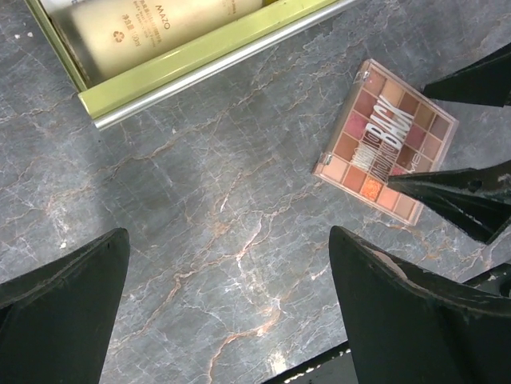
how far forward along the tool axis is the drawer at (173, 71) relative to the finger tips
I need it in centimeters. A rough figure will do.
It's 7 cm.

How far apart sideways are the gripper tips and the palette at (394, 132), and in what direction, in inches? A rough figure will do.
Should be 6 in right.

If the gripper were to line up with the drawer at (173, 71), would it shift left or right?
Left, judging by the image.

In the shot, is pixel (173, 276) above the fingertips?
No.

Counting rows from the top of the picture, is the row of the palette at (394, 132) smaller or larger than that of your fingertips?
The row number is smaller for the palette at (394, 132).

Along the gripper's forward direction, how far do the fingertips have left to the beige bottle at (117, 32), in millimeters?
93 mm in the pointing direction.

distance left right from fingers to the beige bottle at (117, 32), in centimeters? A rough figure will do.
For the beige bottle at (117, 32): 6 cm left.

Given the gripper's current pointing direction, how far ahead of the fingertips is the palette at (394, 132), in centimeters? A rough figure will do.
Estimated 14 cm.

